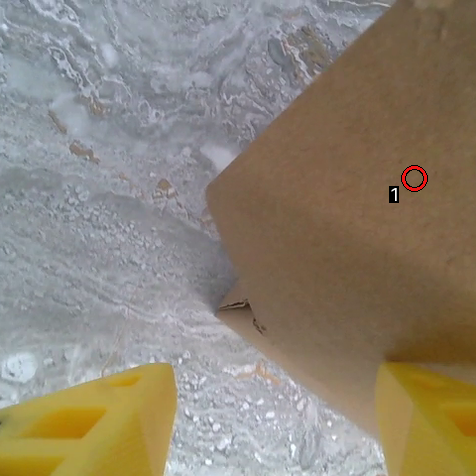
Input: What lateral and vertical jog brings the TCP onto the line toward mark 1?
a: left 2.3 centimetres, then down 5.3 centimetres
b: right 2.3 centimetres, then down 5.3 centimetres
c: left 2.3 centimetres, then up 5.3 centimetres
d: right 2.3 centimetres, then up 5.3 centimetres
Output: d
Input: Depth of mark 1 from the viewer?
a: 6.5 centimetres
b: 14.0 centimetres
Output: a
